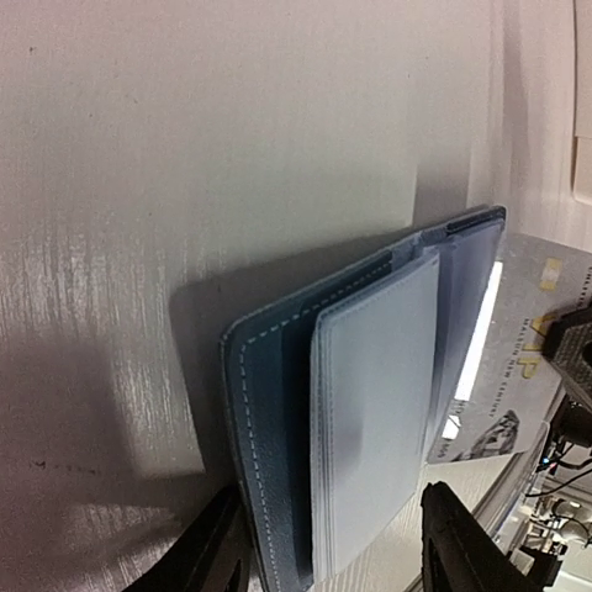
The separation between the fingertips and the card holder at (374, 339) measures 4 cm.
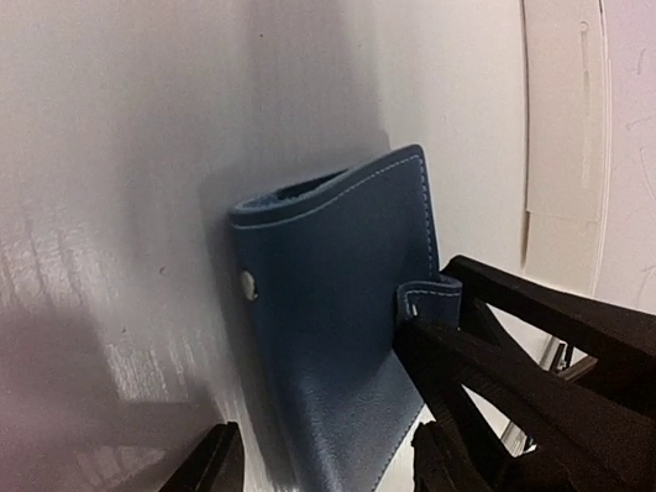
The separation between the fingertips and the wallet at (339, 254) measures 5 cm.
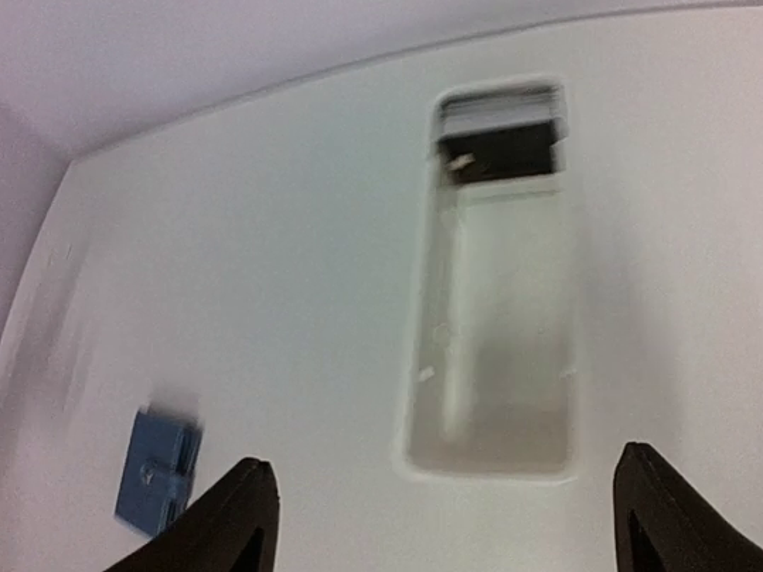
The separation between the fingertips and the blue cover at (156, 484) measures 35 cm.
